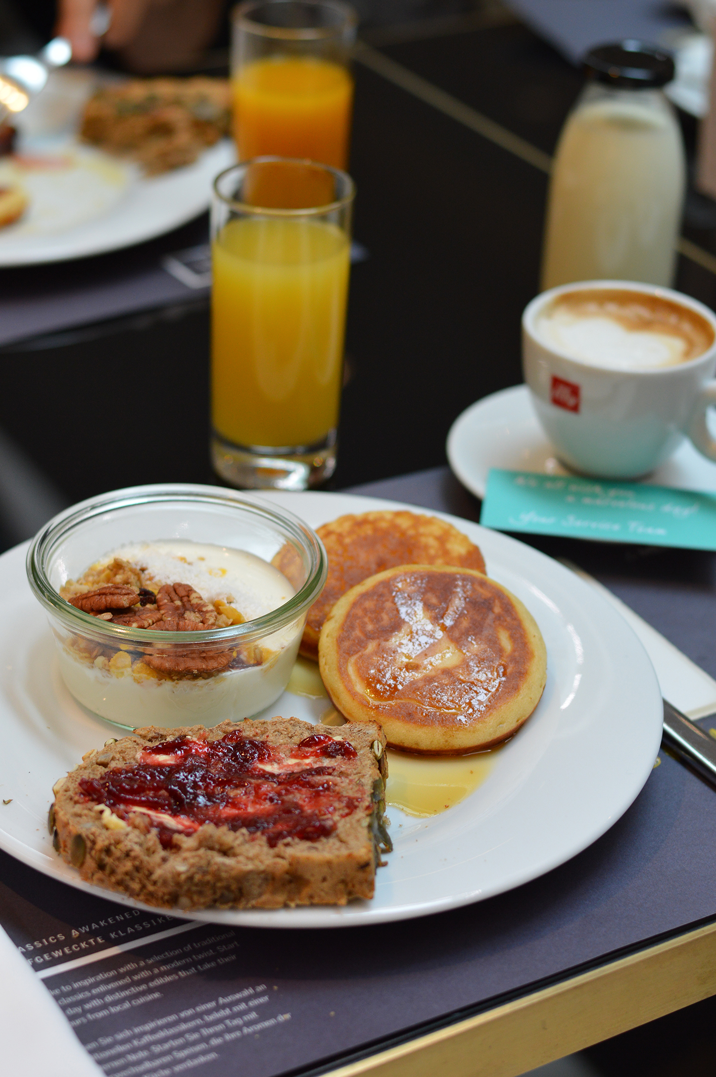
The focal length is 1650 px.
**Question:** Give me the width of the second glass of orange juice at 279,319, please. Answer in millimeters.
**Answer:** Roughly 59 mm.

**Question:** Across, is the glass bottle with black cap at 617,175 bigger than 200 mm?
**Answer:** no

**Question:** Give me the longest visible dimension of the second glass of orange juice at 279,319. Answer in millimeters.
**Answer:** I make the second glass of orange juice at 279,319 about 145 mm.

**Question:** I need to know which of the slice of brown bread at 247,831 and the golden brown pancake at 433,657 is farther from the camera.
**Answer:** The farther one is the golden brown pancake.

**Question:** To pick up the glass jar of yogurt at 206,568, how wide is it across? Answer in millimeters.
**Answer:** Something like 102 mm.

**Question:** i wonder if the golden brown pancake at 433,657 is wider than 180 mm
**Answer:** no

